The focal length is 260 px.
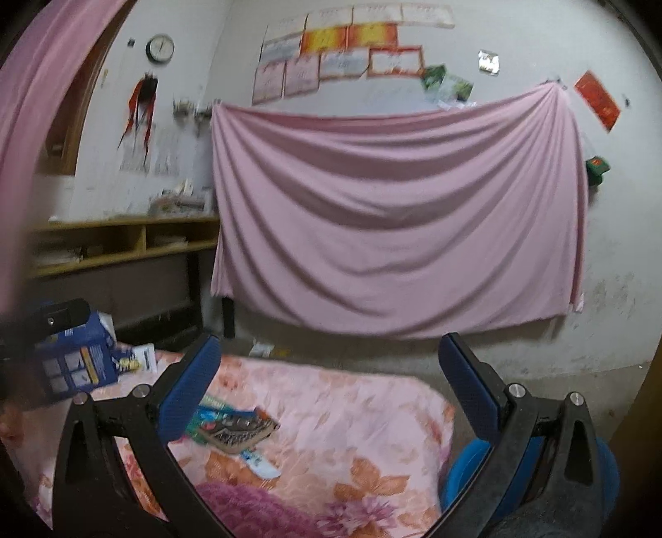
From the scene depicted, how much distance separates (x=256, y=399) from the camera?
0.28m

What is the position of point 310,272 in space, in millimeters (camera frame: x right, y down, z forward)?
(-69, 39, 1087)

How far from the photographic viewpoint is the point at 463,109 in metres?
0.83

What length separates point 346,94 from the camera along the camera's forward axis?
102.3 centimetres

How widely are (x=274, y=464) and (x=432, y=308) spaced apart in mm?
915

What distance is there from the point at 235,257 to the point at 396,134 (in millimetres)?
924

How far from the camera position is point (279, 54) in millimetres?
1098

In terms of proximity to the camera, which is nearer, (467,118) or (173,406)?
(173,406)

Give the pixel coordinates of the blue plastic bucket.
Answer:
(468, 472)

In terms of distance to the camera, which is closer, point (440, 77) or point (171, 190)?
point (440, 77)

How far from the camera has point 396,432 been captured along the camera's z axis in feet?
0.74

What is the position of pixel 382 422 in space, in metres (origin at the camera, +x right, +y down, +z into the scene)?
(0.065, 0.182, 0.245)

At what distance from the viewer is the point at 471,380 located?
0.247 feet

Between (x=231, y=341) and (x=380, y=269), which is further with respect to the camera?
(x=231, y=341)

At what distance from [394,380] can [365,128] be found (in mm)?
986

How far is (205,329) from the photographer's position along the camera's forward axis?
1473 millimetres

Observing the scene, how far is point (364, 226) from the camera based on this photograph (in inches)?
41.11

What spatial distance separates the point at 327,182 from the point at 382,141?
298 mm
